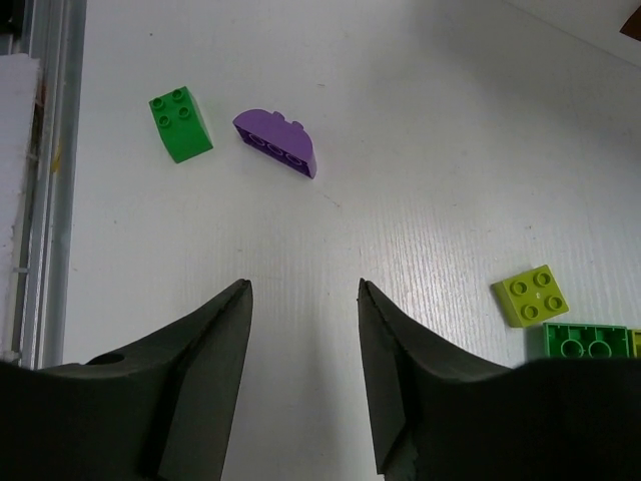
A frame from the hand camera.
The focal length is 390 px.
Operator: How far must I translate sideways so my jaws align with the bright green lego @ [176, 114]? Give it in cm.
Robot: Just about 10.3 cm to the left.
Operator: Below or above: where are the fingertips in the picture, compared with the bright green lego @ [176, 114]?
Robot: The fingertips appear below the bright green lego @ [176, 114] in the picture.
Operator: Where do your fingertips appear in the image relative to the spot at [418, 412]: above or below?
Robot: The fingertips appear above the spot at [418, 412] in the image.
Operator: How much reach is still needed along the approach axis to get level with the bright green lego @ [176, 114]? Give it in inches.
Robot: 7.1 in forward.
